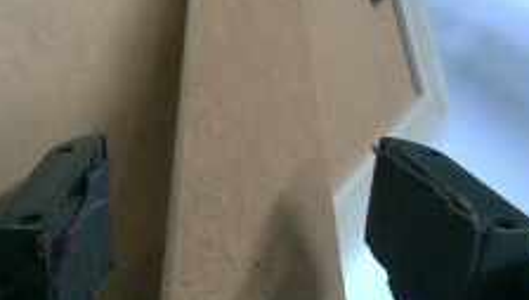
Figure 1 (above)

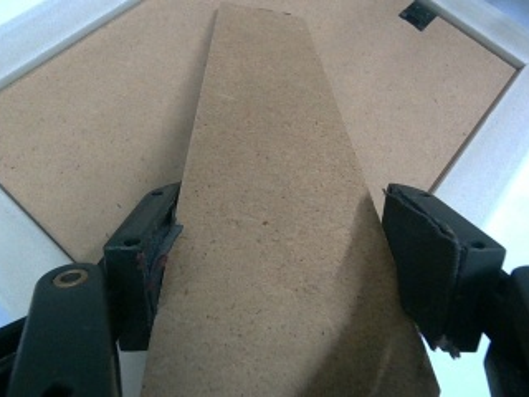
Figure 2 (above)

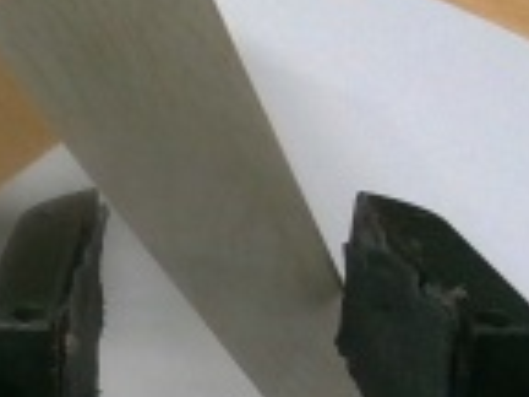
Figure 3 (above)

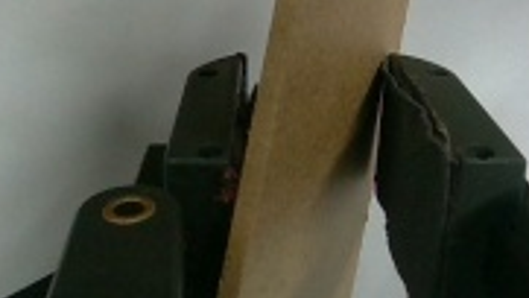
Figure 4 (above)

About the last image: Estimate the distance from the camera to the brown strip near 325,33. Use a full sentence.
The image puts the brown strip near 325,33 at a depth of 7.8 cm.

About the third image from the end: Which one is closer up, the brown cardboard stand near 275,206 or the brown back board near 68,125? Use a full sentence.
Comparing how far the brown cardboard stand near 275,206 and the brown back board near 68,125 are from the camera, the nearer is the brown cardboard stand.

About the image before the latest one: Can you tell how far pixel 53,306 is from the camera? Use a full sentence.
From where the picture was taken, pixel 53,306 is about 7.3 cm away.

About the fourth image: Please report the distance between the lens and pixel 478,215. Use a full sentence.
The camera is separated from pixel 478,215 by 7.6 cm.

